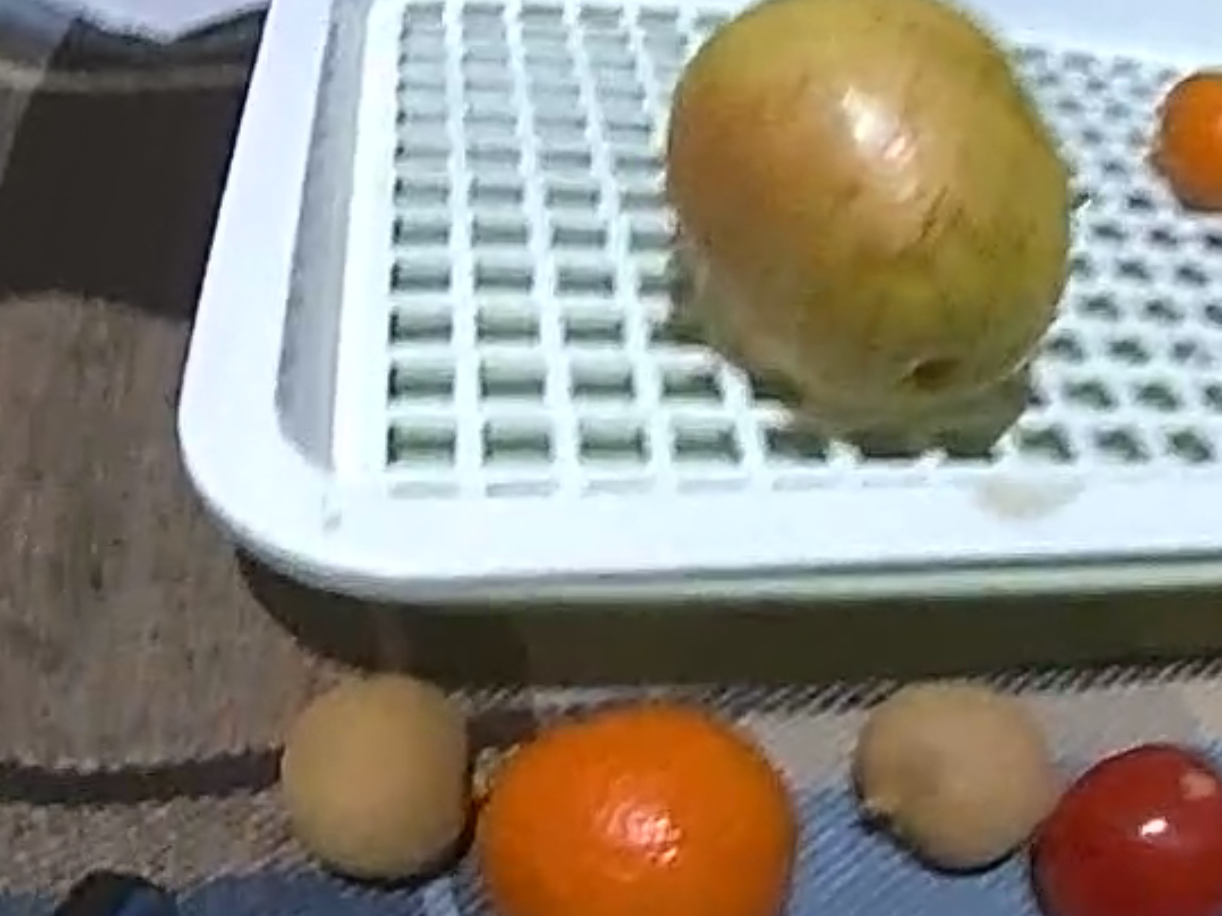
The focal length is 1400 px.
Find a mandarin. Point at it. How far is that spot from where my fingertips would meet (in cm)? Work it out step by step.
Where the fingertips would meet: at (756, 844), depth ≈ 13.1 cm
Mandarin: at (638, 858), depth ≈ 14.8 cm
Forward = object depth - fingertip depth = 14.8 - 13.1 = 1.7 cm
Right of the fingertips ≈ -1.3 cm
Down from the fingertips ≈ 0.6 cm
Straight-line distance = √(forward² + right² + down²) = √(1.7² + (-1.3)² + 0.6²) = 2.2 cm
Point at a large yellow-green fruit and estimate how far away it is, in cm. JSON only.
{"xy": [871, 200], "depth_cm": 20.3}
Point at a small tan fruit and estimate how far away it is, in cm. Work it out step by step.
Pixel: (375, 772)
Edge pixels: (376, 674), (376, 883)
Size in the image = 883 - 674 = 209 px
Real size ≈ 2.6 cm
Depth = focal length × real size / size in the image = 1400 × 2.6 / 209 = 17.4 cm
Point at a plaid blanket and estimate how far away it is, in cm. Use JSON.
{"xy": [55, 372], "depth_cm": 22.1}
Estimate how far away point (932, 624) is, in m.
0.227
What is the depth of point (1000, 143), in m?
0.209
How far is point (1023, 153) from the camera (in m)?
0.213
